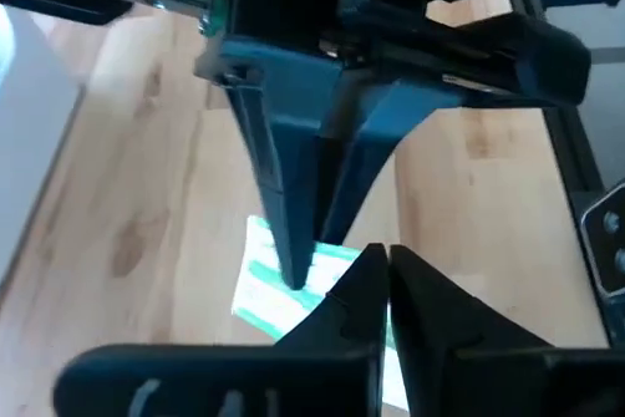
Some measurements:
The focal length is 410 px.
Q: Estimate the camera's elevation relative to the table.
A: 20.8 cm
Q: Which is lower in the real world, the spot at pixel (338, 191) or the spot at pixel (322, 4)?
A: the spot at pixel (338, 191)
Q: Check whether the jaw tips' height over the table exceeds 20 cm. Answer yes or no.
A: no
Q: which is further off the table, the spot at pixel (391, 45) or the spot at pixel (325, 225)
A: the spot at pixel (391, 45)
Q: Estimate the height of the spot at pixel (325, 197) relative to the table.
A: 9.3 cm
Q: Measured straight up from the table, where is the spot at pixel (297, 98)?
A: 12.5 cm
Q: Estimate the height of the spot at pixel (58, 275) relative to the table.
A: 0.0 cm
